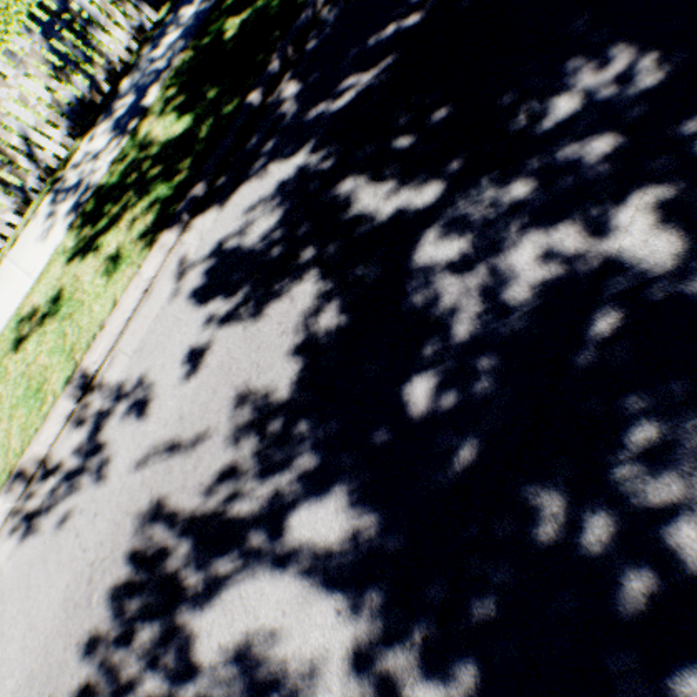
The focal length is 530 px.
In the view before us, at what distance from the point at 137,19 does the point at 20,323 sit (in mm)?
4776

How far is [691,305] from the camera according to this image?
2.87 metres

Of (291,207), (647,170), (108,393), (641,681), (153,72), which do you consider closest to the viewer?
(641,681)

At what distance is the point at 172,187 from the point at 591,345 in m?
5.00

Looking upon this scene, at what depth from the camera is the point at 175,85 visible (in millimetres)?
7010

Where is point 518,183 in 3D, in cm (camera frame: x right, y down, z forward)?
(128, -124, 376)

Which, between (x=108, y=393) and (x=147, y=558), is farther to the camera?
(x=108, y=393)

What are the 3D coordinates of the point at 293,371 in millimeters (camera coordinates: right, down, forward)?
(-417, 165, 4469)

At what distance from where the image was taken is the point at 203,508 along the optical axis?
180 inches

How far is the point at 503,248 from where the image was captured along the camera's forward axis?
3.68 metres

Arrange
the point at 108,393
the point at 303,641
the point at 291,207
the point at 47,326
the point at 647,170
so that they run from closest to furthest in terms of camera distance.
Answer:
the point at 647,170, the point at 303,641, the point at 291,207, the point at 108,393, the point at 47,326

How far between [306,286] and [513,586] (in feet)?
9.18

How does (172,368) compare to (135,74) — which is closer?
(172,368)

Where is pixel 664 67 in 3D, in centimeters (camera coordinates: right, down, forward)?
(225, -200, 335)

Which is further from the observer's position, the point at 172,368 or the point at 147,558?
the point at 172,368

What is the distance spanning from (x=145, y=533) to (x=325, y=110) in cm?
422

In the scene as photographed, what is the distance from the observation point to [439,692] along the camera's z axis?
3.14m

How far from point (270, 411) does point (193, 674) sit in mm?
1835

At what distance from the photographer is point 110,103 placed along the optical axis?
7.91m

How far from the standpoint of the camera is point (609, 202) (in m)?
3.32

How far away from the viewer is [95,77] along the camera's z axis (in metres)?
7.99

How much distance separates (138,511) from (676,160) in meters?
5.02

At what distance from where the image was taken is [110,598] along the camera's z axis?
15.9 ft
